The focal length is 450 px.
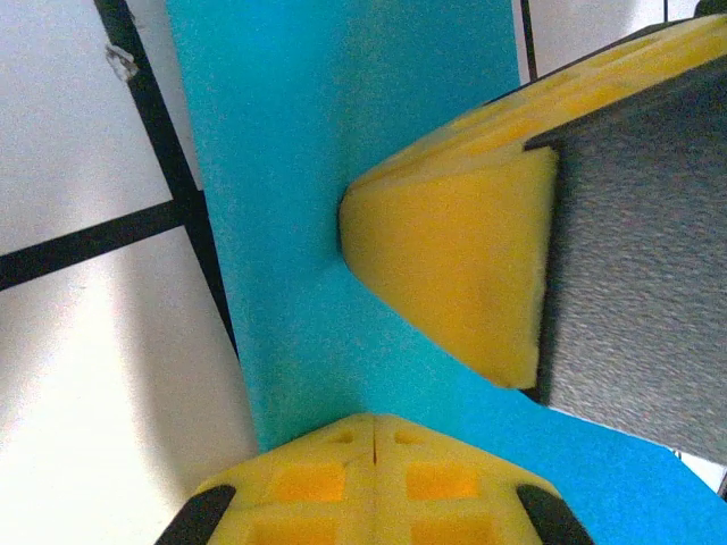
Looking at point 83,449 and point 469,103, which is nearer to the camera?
point 83,449

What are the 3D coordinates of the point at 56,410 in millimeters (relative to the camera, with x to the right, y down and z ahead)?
(-41, 18, 60)

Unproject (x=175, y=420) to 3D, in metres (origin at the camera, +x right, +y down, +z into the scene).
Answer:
(-0.029, 0.023, 0.070)

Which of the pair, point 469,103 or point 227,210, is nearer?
point 227,210

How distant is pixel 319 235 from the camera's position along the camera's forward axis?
0.259 feet

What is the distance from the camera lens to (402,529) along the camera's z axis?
55mm

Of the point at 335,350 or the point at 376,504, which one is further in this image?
the point at 335,350

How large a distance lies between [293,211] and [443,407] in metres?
0.061

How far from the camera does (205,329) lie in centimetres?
7.2

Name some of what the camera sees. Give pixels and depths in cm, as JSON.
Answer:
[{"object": "paper", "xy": [307, 170], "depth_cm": 7.5}]

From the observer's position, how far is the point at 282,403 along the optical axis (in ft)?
0.258

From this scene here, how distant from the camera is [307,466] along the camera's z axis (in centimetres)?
7.1

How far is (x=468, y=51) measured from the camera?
0.100m

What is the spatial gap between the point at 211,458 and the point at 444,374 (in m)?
0.055

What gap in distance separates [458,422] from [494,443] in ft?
0.060

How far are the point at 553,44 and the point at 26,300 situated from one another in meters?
0.137

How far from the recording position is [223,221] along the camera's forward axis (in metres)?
0.069

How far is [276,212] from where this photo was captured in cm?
7.3
